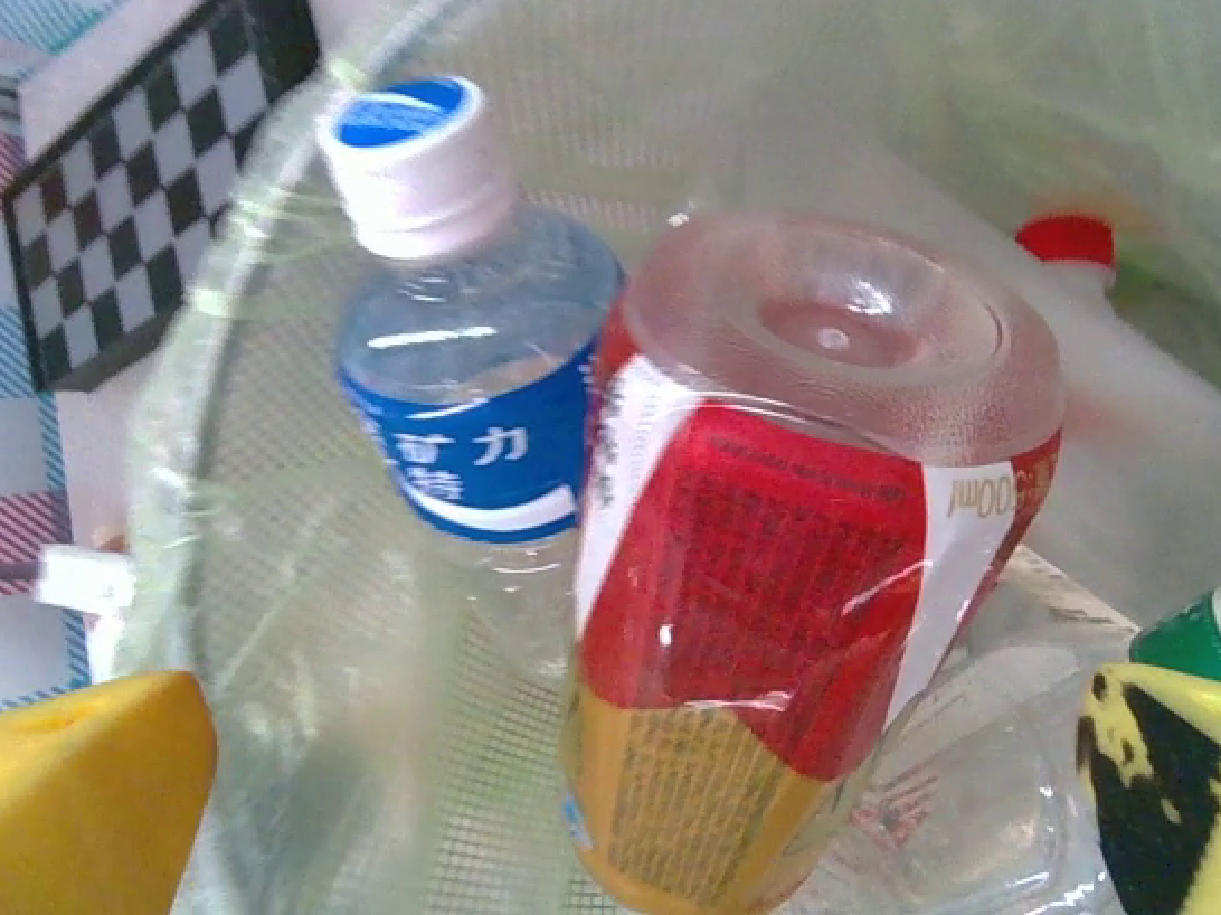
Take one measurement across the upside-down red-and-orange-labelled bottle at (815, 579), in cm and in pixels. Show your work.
Real size ≈ 6.1 cm
Endpoints: (582, 546), (978, 602)
Size in pixels = √((978 − 582)² + (602 − 546)²) = 400 px
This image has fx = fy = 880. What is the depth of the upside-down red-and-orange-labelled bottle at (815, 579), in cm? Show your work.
Distance = focal length × real size / size in pixels = 880 × 6.1 / 400 = 13.4 cm
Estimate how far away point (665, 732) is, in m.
0.15
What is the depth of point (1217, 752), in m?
0.07
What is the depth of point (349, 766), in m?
0.20
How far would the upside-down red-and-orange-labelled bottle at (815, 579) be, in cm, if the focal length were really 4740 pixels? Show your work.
Distance = focal length × real size / size in pixels = 4740 × 6.1 / 400 = 72.3 cm
